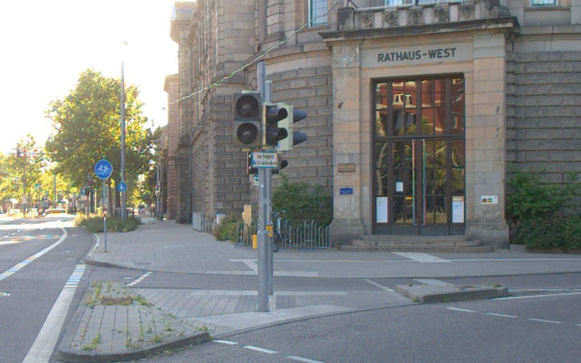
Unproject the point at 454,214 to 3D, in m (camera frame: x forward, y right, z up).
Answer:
(30.25, 5.41, -1.06)

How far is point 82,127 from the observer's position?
7119 cm

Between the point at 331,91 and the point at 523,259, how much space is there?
9226 millimetres

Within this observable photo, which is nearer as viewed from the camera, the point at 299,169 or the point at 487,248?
the point at 487,248

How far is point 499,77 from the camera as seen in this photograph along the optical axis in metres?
29.2

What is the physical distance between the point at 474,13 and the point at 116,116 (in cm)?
4510

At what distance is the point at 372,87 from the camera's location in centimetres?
3090

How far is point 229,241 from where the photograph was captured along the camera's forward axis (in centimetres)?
3381

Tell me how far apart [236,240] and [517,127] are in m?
10.2

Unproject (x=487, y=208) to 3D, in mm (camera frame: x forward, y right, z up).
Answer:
(29171, 6223, -826)

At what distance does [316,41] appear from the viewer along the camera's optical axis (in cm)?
3312

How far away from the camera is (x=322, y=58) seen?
3251 centimetres

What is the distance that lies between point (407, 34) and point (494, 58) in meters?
2.82

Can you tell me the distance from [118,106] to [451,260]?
2097 inches

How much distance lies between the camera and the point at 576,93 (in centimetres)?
3037

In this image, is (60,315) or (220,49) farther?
(220,49)

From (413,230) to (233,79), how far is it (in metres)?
12.8

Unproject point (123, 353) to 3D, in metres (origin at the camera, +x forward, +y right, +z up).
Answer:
(8.78, -1.66, -1.63)

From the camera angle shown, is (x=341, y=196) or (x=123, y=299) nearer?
(x=123, y=299)

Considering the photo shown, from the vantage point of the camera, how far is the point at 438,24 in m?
29.7

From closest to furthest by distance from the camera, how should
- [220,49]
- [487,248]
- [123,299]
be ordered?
1. [123,299]
2. [487,248]
3. [220,49]

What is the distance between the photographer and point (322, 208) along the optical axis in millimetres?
32082

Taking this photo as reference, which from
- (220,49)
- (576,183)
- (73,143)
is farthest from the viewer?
(73,143)
